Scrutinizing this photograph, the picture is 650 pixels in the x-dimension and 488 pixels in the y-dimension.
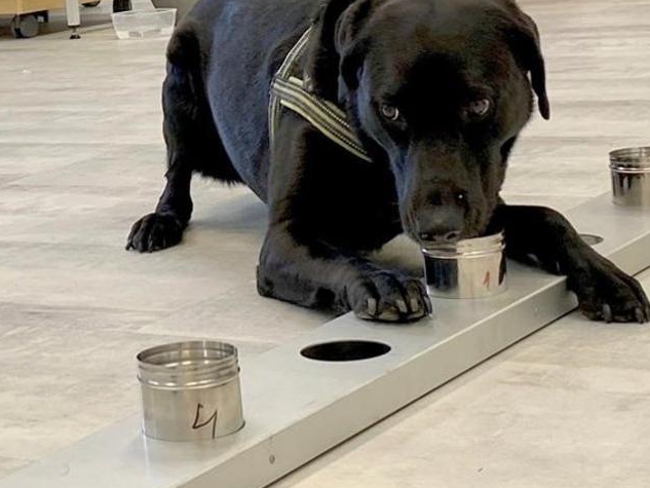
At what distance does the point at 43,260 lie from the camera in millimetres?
2647

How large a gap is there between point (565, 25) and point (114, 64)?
156 cm

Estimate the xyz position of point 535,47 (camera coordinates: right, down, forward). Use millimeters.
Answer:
(258, -241, 2040)

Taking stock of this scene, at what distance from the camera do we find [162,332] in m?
2.15

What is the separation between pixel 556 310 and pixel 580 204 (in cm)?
52

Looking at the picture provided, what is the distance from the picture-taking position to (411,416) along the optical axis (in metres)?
1.74

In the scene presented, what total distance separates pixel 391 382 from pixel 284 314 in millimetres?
463

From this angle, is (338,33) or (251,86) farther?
(251,86)

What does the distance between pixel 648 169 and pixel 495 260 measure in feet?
1.79

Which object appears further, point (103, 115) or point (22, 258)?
point (103, 115)

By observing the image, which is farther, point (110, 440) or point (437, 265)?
point (437, 265)

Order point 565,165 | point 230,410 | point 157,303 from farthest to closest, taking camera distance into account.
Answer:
point 565,165
point 157,303
point 230,410

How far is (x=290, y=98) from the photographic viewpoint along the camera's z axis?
7.38 feet

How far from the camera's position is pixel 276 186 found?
7.40ft

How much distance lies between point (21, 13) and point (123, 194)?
422 centimetres

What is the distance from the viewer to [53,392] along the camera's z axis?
1.91 m

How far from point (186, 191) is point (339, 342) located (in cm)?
100

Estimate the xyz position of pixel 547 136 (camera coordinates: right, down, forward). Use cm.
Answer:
(46, -22, 345)

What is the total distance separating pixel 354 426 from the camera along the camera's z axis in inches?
66.6

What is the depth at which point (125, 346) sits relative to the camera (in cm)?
209

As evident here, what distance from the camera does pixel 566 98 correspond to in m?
3.96

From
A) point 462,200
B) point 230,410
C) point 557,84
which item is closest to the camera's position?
point 230,410

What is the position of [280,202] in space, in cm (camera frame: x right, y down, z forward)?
(-6, -6, 223)
